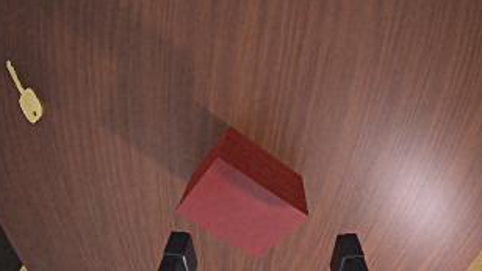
| claw tip to the block at x=244, y=195 distance | 3.1 cm |
| fingertips to point x=69, y=82 along approach axis | 6.5 cm |
| distance, fingertips to the key at x=27, y=96 | 21.2 cm |
| point x=116, y=195 distance along gripper axis | 6.7 cm |
| fingertip-to-point x=274, y=65 displacement | 0.6 cm to the right, then 7.9 cm up, then 6.3 cm forward |
